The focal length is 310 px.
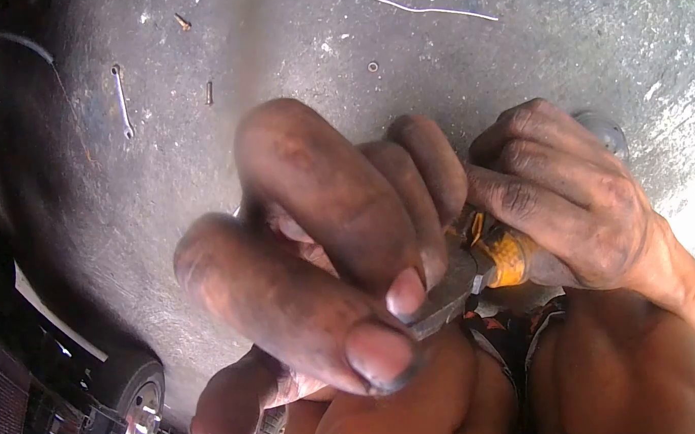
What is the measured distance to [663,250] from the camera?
115mm

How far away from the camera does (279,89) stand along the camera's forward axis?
391mm

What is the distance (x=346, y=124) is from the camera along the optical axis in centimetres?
40.7

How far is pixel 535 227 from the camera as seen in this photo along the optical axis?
0.101 meters

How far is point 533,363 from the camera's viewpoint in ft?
0.892

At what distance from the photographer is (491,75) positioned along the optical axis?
1.064ft

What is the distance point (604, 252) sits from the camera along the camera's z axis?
90 millimetres

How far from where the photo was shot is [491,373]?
0.880 feet
